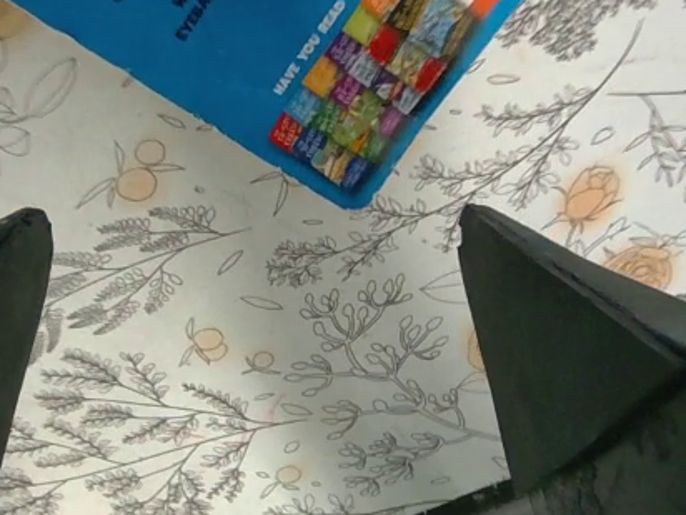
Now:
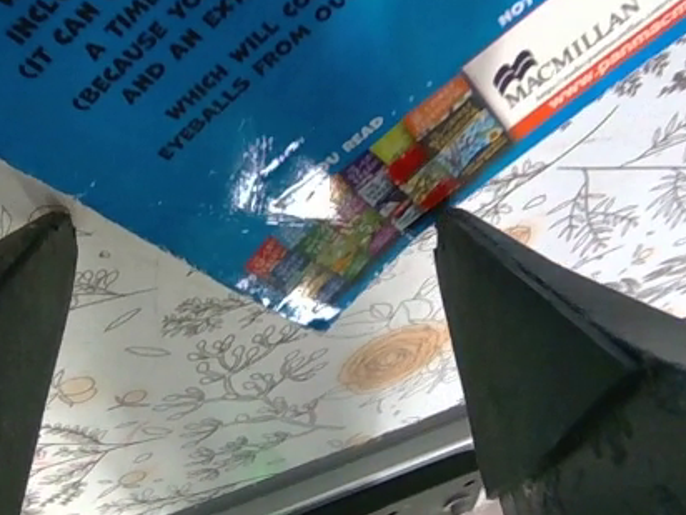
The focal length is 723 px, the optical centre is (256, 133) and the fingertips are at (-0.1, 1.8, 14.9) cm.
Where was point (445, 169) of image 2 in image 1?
[423, 49]
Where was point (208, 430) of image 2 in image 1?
[349, 418]
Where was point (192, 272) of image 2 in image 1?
[276, 207]
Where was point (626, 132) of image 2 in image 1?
[670, 49]
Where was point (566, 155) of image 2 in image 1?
[611, 79]
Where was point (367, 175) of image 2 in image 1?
[350, 56]
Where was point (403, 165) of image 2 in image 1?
[381, 46]
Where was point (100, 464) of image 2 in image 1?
[252, 447]
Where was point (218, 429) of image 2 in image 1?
[359, 417]
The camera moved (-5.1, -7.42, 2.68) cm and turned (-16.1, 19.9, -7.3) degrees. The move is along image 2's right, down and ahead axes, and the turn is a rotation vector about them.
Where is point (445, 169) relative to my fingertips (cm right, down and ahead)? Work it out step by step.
Match in image 1: (423, 49)
Lens distortion: small
Without the rotation = (423, 49) rotated by (16.1, -19.9, 7.3) degrees = (194, -160)
Shift in y = -160 − 169 = -329 px
Pixels from centre = -160 − 133 = -293 px
Depth = (focal length × move down − pixels from centre × move ahead) / shift = (723 × (-7.42) − (-293) × 2.68) / (-329) = (-5364.66 − (-785.24)) / (-329) = -4579.42 / (-329) = 13.9 cm
Right of the camera = (x − centre x) × depth / focal length = (445 − 256) × 13.9 / 723 = 3.6 cm
Down from the camera = (y − centre y) × depth / focal length = (169 − 133) × 13.9 / 723 = 0.7 cm
Offset = (right, down, depth) − fingertips = (3.6, 0.7, 13.9) − (-0.1, 1.8, 14.9) = (3.7, -1.1, -1.0) cm
Would closing now pinch that exact spot? maybe
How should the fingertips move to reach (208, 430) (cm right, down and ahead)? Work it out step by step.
Match in image 1: (349, 418)
Lens distortion: small
Without the rotation = (349, 418) rotated by (16.1, -19.9, 7.3) degrees = (73, 197)
Shift in y = 197 − 430 = -233 px
Pixels from centre = 197 − 133 = 64 px
Depth = (focal length × move down − pixels from centre × move ahead) / shift = (723 × (-7.42) − 64 × 2.68) / (-233) = (-5364.66 − 171.52) / (-233) = -5536.18 / (-233) = 23.8 cm
Right of the camera = (x − centre x) × depth / focal length = (208 − 256) × 23.8 / 723 = -1.6 cm
Down from the camera = (y − centre y) × depth / focal length = (430 − 133) × 23.8 / 723 = 9.8 cm
Offset = (right, down, depth) − fingertips = (-1.6, 9.8, 23.8) − (-0.1, 1.8, 14.9) = (-1.5, 8.0, 8.9) cm
Would closing now pinch that exact spot? no
